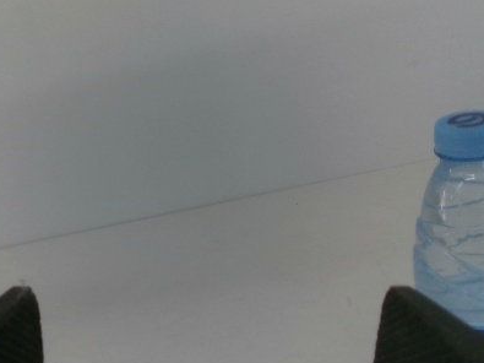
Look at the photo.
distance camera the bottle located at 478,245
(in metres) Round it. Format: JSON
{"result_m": 0.28}

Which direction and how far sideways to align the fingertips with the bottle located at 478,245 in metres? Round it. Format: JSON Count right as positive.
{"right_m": 0.14}

